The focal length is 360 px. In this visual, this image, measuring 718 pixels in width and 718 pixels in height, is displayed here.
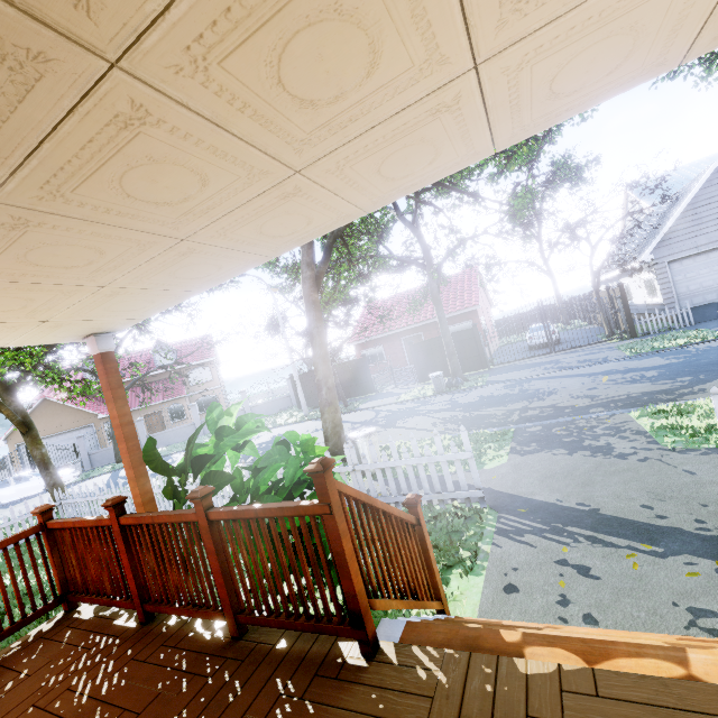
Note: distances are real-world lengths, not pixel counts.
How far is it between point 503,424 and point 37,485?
24224mm

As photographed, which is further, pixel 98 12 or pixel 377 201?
pixel 377 201

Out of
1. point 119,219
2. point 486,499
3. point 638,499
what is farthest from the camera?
point 486,499

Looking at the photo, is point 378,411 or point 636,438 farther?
point 378,411

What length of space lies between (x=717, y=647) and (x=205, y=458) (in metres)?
3.41

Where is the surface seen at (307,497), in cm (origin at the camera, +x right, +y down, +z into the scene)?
(-62, 170, 439)

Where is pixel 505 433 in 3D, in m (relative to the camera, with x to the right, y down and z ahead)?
(3.46, 1.76, 8.49)

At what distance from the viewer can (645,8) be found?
1.52m

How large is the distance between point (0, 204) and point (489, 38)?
7.37 ft

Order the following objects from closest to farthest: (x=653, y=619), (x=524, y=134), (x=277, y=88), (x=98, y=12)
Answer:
(x=98, y=12) → (x=277, y=88) → (x=524, y=134) → (x=653, y=619)

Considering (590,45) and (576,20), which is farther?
(590,45)

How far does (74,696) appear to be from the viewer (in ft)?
7.97

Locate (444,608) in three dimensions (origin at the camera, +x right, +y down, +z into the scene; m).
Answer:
(0.74, 2.16, 3.11)

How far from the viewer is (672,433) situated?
234 inches

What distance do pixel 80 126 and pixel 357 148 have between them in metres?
1.24

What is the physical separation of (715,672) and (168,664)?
310cm

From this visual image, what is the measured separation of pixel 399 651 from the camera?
6.81ft

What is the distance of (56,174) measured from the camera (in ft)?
5.06

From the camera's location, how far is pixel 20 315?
3059mm

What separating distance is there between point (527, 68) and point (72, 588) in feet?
18.1

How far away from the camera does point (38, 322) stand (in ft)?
11.0

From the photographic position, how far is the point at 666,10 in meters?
1.57

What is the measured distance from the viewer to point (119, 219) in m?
2.01
